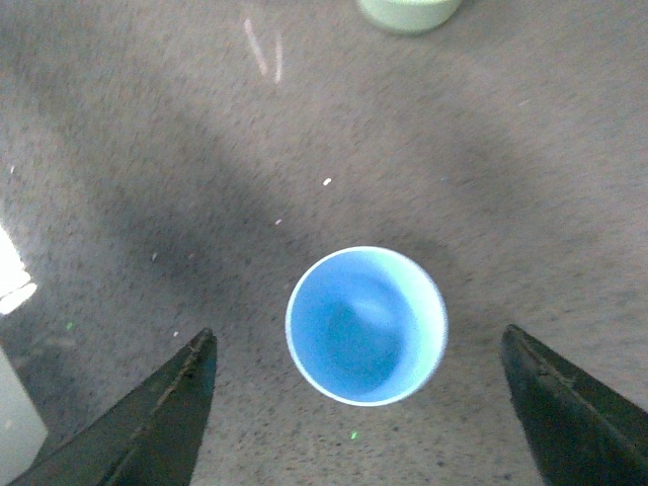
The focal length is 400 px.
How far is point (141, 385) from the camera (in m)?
0.077
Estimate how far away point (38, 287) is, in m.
0.289
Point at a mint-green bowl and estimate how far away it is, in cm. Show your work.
Pixel: (410, 17)
Edges: (366, 17), (450, 17)
Size in the image = 450 - 366 = 84 px
Actual size ≈ 7.5 cm
Depth = focal length · actual size / size in the image = 400 · 7.5 / 84 = 35.7 cm
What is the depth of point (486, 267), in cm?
29.6
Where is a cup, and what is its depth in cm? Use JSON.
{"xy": [368, 318], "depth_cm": 27.9}
